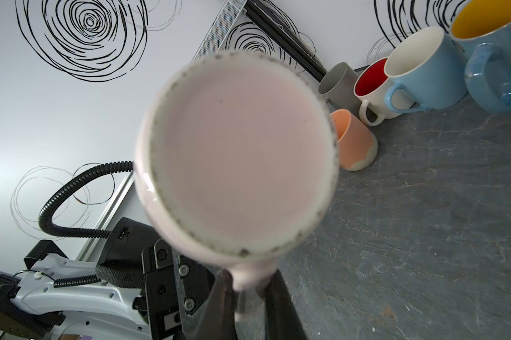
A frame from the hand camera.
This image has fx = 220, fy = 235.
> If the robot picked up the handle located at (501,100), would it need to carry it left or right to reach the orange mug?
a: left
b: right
a: left
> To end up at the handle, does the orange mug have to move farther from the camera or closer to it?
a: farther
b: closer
b: closer
